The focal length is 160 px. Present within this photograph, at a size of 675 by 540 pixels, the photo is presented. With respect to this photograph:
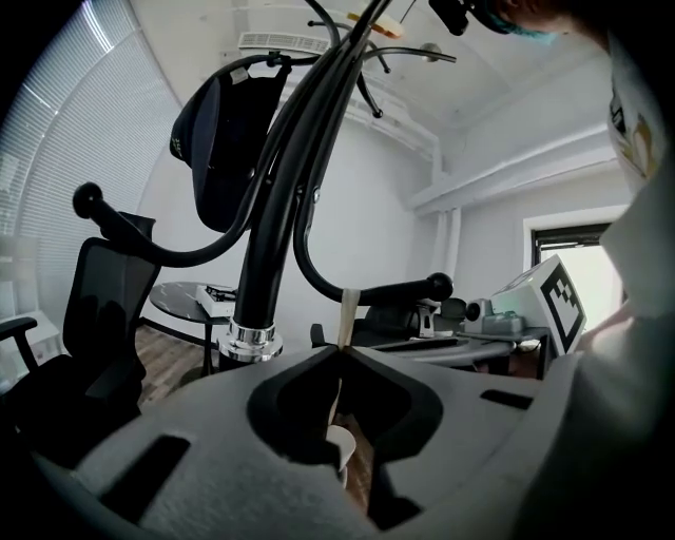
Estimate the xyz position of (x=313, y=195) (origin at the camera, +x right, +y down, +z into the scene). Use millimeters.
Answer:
(-18, -56, 114)

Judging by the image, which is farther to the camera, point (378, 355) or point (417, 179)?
point (417, 179)

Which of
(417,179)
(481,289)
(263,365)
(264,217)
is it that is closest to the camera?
(263,365)

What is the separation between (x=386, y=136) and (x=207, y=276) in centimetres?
267.4

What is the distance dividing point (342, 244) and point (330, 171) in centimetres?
81.6

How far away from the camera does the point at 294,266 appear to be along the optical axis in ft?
4.896

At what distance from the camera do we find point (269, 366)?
0.243 feet

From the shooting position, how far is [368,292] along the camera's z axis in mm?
110

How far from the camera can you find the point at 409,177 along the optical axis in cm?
179.5

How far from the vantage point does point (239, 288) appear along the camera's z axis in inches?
4.22

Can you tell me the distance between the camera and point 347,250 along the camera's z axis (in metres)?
1.611

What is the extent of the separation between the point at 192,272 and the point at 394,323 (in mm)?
1785

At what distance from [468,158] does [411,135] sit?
2.281 feet

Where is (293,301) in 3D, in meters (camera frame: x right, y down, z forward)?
(-0.425, 0.314, 1.490)

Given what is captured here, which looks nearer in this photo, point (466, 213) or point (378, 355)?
point (378, 355)

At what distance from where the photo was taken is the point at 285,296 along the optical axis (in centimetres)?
147.2

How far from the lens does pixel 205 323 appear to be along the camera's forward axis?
1.901 feet

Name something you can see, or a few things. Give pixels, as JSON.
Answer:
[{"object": "thin pale cord", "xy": [345, 313]}]
